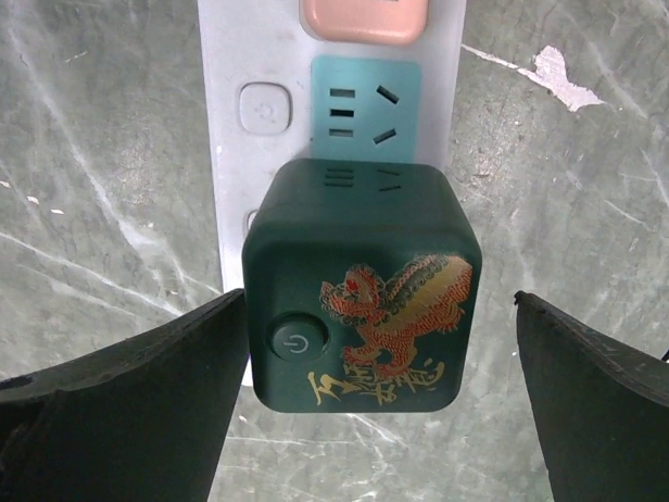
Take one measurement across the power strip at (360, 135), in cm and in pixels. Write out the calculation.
Physical size ≈ 7.7 cm
Edges: (210, 135), (449, 135)
Apparent size = 449 - 210 = 239 px
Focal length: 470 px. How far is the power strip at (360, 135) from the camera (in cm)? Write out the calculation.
Distance from the camera = focal length · physical size / apparent size = 470 · 7.7 / 239 = 15.1 cm
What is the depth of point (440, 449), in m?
0.265
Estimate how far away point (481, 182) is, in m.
0.196
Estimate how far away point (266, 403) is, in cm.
12.4
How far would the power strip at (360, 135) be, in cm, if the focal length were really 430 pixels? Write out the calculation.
Distance from the camera = focal length · physical size / apparent size = 430 · 7.7 / 239 = 13.9 cm
